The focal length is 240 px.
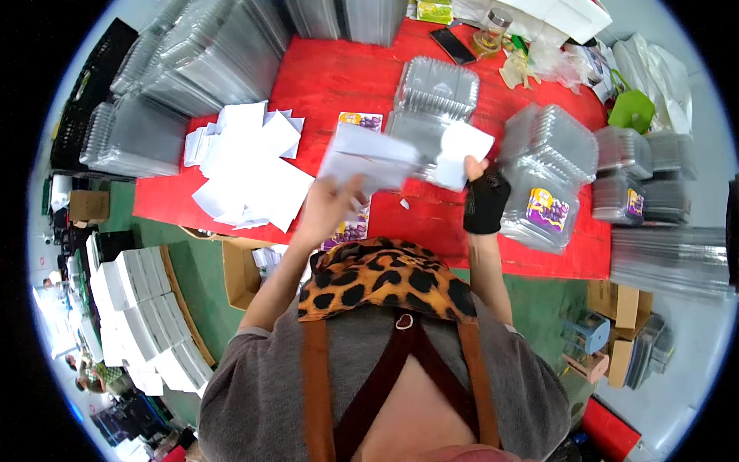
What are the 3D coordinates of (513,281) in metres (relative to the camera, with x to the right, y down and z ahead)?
(1.088, 0.405, 1.764)

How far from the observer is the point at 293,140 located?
535mm

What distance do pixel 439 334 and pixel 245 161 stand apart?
622 mm

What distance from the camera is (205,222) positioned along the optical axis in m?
0.56

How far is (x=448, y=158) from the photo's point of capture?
0.31 m

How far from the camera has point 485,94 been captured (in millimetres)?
566

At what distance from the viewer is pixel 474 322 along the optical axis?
9.00 inches

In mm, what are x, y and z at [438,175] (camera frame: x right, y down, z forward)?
(76, -83, 325)

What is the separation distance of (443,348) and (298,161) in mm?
546

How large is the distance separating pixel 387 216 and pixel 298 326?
402 millimetres

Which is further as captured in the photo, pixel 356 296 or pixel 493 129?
pixel 493 129

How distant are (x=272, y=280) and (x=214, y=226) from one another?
1.309 feet

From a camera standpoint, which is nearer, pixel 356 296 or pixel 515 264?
pixel 356 296

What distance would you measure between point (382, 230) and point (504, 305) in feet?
1.10

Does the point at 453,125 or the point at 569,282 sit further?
the point at 569,282

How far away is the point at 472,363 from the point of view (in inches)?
7.31

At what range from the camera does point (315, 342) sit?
190mm

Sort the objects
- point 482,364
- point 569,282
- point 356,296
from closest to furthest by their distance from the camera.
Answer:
point 482,364 → point 356,296 → point 569,282

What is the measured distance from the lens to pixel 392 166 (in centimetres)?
32.4

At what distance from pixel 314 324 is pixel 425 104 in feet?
1.67

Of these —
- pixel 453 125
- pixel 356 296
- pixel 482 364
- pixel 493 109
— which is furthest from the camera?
pixel 493 109

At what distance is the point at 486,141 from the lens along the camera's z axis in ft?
0.91

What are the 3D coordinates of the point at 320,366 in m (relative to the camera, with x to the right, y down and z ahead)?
(-0.054, 0.111, 0.170)
